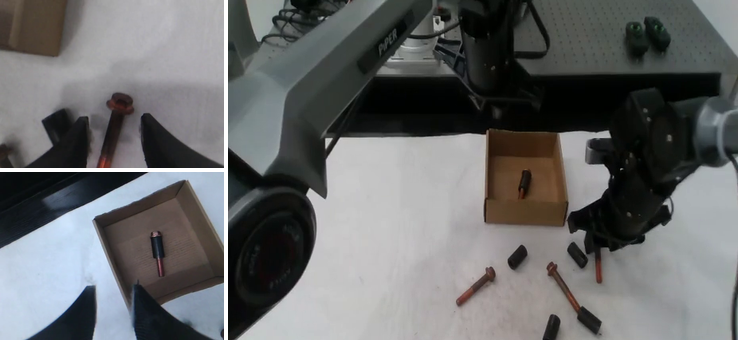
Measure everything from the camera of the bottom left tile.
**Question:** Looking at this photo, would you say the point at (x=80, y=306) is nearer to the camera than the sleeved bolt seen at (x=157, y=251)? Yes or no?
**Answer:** Yes.

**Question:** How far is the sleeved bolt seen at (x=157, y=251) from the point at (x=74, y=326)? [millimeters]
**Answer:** 227 millimeters.

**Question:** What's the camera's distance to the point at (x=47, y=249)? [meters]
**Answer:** 0.314 meters.

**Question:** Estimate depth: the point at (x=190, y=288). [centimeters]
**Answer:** 26.1 centimeters.

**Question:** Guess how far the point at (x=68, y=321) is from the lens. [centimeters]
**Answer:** 7.3 centimeters.

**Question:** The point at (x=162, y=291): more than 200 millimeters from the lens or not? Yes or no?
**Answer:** Yes.

